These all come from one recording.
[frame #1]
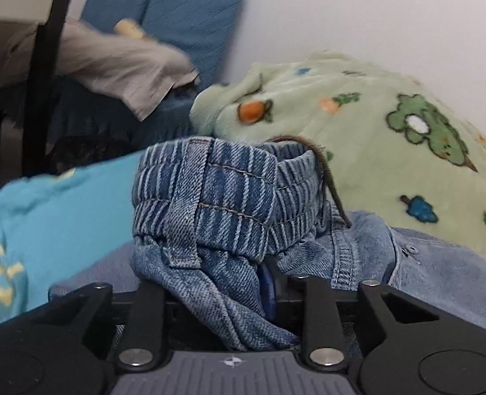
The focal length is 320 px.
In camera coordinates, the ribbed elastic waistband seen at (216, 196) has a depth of 11 centimeters.
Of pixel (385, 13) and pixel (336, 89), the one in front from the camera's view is pixel (336, 89).
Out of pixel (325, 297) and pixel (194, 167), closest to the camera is pixel (325, 297).
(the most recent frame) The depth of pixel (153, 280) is 10 centimeters.
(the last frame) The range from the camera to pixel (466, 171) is 43 centimeters.
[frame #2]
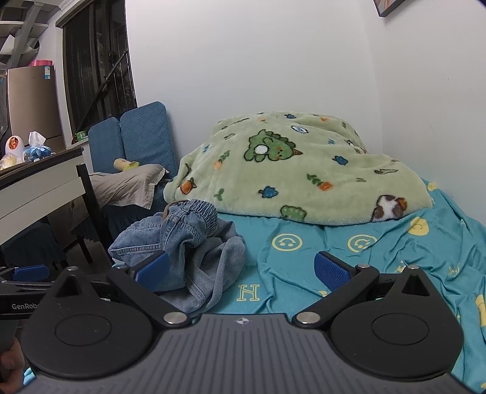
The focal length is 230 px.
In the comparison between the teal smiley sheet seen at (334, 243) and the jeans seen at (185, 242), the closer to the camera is the jeans.
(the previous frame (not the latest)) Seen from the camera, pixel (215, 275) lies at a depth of 10 centimeters.
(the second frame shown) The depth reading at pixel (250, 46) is 104 centimeters.
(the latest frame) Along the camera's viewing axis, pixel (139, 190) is 93 centimeters out.
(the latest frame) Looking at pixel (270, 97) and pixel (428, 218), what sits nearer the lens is pixel (428, 218).
